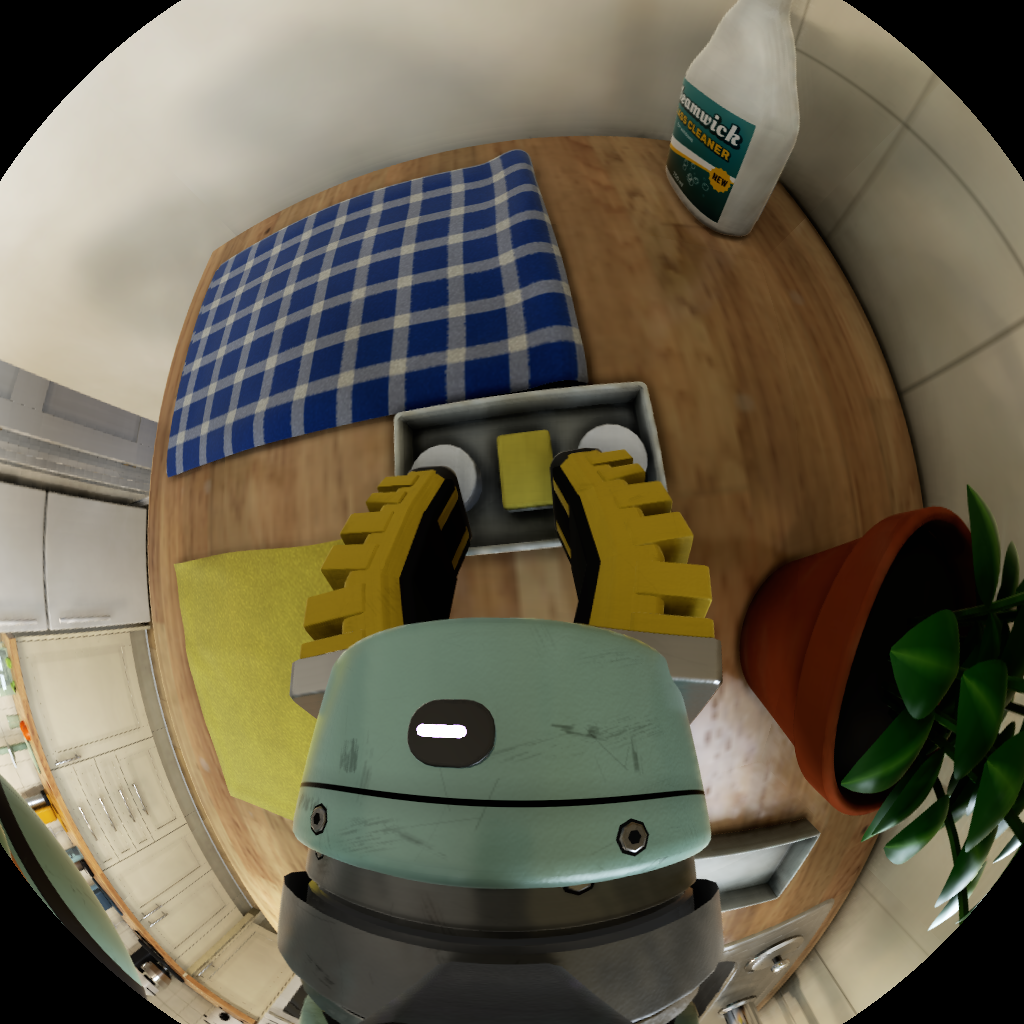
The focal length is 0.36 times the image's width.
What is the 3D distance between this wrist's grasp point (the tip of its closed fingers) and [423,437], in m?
0.09

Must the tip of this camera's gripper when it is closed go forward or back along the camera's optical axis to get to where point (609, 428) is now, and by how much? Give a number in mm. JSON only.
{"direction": "forward", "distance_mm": 37}

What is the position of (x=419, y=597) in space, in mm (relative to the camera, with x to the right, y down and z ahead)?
(-22, 20, 83)

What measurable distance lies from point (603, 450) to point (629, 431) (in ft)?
0.05

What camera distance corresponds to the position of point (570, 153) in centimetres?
20.7

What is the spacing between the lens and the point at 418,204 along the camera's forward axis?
0.681 ft

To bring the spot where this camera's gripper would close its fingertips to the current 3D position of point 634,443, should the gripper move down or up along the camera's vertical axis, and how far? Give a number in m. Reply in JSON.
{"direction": "up", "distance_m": 0.031}

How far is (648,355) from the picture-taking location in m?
0.18

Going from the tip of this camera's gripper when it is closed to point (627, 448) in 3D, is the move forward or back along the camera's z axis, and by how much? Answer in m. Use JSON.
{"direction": "forward", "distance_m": 0.036}

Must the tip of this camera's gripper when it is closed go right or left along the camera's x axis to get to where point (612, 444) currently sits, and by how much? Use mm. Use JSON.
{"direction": "right", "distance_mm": 45}

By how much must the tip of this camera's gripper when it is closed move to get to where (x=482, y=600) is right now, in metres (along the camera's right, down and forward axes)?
(-0.013, 0.041, 0.055)

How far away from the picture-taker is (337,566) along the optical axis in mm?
83

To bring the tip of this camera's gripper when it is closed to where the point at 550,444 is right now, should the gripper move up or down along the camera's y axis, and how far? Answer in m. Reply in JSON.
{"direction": "up", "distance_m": 0.031}

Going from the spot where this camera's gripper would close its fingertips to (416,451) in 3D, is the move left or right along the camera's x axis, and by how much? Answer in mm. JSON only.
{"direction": "left", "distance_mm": 48}

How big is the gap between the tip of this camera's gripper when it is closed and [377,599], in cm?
5.5

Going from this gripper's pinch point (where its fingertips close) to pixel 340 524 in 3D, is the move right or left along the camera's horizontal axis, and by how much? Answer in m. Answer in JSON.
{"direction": "left", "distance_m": 0.092}

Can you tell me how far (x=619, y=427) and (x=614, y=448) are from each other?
0.40 inches

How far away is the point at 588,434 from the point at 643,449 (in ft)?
0.08

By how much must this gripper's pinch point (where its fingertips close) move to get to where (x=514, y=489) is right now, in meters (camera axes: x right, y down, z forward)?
(0.002, -0.011, 0.040)

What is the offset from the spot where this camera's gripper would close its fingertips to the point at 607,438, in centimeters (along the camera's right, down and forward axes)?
(4.3, -3.3, 3.7)
